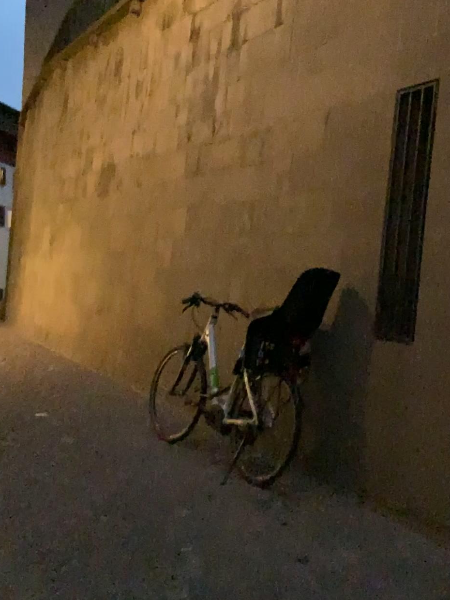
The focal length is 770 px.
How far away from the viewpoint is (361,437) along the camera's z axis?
4.49 m

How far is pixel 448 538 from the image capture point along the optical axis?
12.2 feet

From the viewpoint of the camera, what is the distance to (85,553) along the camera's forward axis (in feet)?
11.6

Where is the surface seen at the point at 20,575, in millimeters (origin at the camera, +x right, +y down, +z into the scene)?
(-842, 1134, 3304)

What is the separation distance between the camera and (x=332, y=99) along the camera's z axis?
4.89 m

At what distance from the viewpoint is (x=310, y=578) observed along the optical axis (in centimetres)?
331

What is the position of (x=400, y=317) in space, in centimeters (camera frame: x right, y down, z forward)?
(98, 10, 428)

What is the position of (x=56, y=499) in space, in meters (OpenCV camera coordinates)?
(-0.90, 1.07, 4.27)

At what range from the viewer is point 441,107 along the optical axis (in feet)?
13.0

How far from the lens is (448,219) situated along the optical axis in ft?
12.7

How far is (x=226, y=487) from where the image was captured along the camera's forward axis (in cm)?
449

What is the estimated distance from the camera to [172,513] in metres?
4.07
